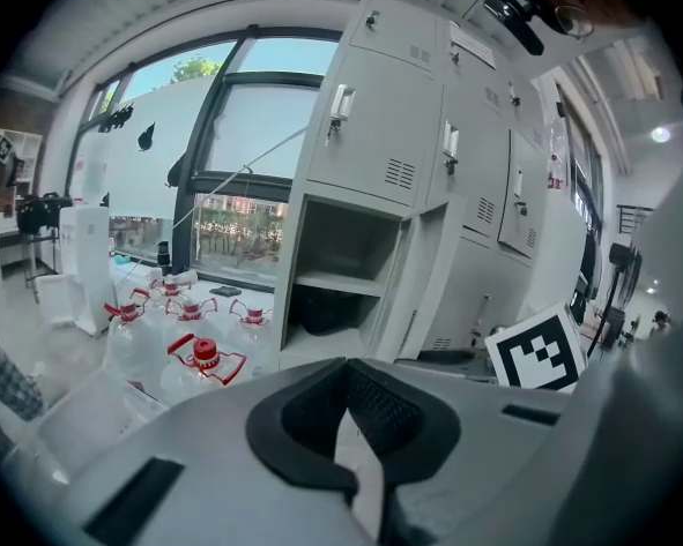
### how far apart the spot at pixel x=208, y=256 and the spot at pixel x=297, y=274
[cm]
105.4

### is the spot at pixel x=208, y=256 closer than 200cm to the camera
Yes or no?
yes

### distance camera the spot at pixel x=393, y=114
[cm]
33.7

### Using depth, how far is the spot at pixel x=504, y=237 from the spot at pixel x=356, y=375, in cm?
63.6

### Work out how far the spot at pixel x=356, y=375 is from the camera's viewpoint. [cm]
9.2

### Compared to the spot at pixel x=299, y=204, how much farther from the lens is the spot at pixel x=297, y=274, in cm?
11.7

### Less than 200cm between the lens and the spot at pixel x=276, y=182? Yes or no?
yes

